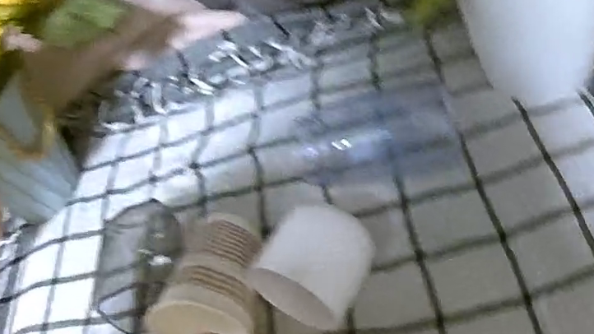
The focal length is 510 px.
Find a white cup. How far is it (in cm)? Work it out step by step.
Location: (313, 265)
Edge pixels: (271, 235), (358, 290)
Size in the image = √((358 − 271)² + (290 − 235)²) = 103 px
Actual size ≈ 6.5 cm
Distance from the camera = focal length × actual size / size in the image = 510 × 6.5 / 103 = 32.2 cm
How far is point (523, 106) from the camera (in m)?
0.417
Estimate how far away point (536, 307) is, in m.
0.308
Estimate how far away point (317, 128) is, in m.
0.406
